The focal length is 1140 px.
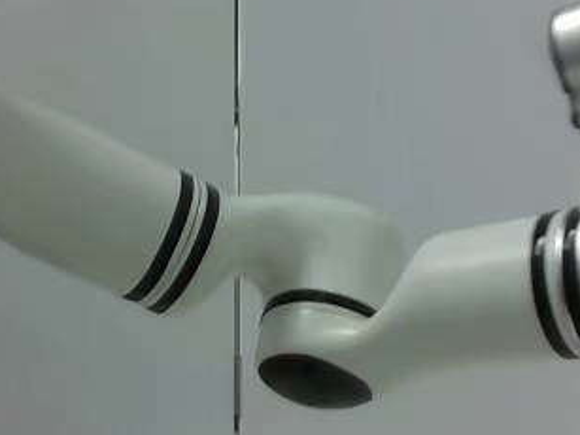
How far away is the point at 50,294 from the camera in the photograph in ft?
2.53

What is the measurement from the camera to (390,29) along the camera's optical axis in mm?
806

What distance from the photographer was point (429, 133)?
809 millimetres

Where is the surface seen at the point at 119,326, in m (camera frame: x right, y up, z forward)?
(-0.117, -0.074, 0.777)

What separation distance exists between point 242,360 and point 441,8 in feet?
0.92

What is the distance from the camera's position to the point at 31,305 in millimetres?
769

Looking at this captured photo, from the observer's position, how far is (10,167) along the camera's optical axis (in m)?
0.44

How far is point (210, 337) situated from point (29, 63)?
22.2 centimetres

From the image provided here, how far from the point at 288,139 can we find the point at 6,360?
0.803 ft

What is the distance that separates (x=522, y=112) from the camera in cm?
82.1

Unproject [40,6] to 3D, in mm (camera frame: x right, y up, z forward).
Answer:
(-167, 141, 770)

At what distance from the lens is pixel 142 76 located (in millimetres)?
779

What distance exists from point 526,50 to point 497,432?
0.890ft

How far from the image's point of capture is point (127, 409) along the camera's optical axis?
777 millimetres

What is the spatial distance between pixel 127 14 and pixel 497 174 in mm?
281

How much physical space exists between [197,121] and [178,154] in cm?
2.6

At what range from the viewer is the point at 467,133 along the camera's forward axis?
2.670ft

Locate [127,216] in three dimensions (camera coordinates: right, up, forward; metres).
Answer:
(-0.066, 0.000, 0.463)
